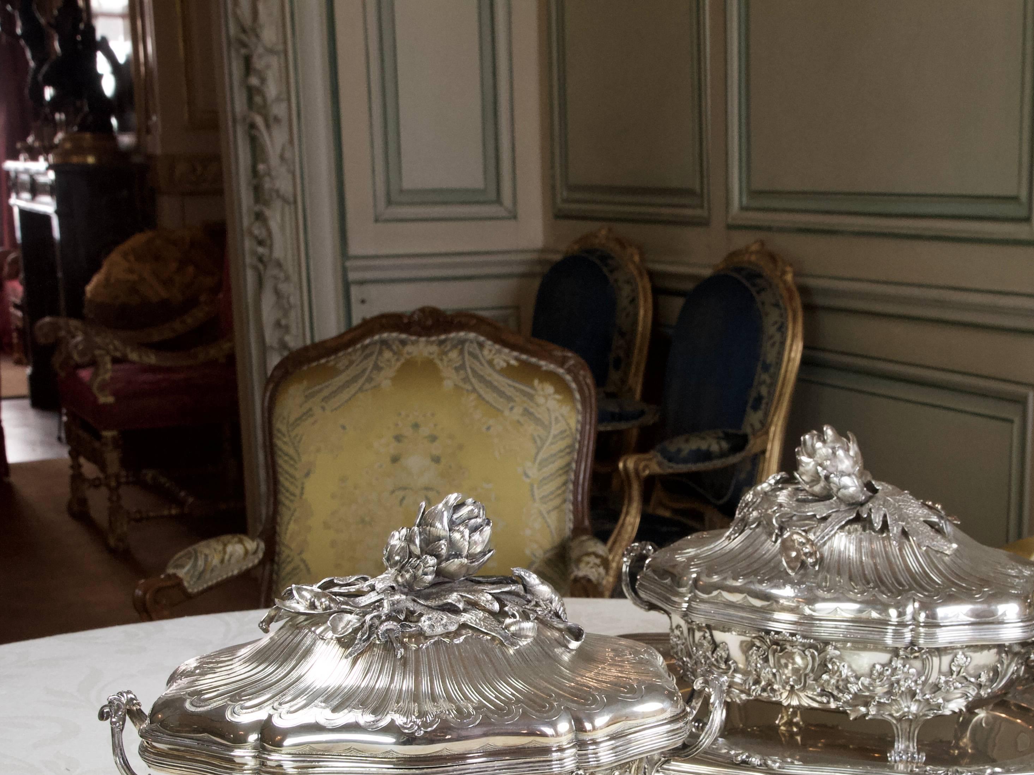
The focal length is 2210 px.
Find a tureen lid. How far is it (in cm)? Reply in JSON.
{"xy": [414, 680], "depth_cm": 137.9}
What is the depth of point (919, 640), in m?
1.62
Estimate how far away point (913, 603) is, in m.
1.62
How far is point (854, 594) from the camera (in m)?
1.64
